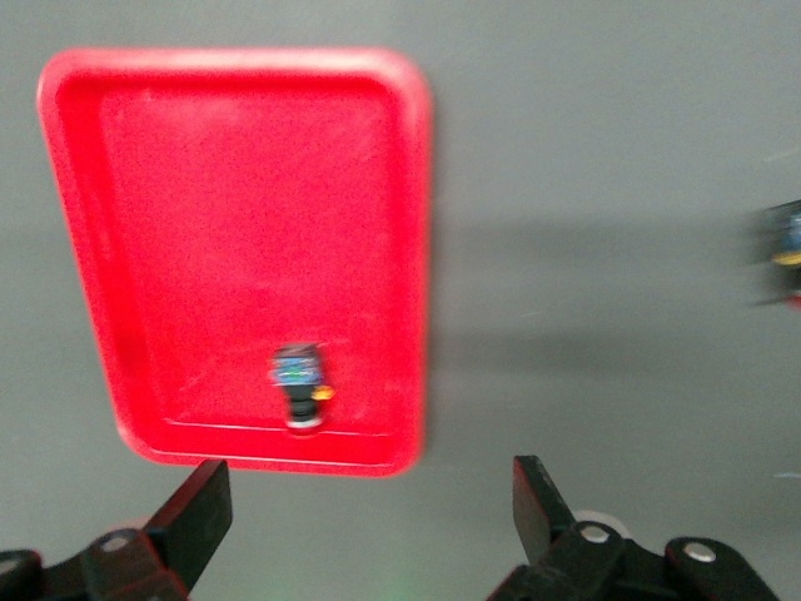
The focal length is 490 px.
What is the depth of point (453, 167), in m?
0.336
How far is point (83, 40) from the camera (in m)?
0.325
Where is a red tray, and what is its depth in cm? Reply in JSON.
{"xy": [243, 188], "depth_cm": 35.2}
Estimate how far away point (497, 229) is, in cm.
35.0
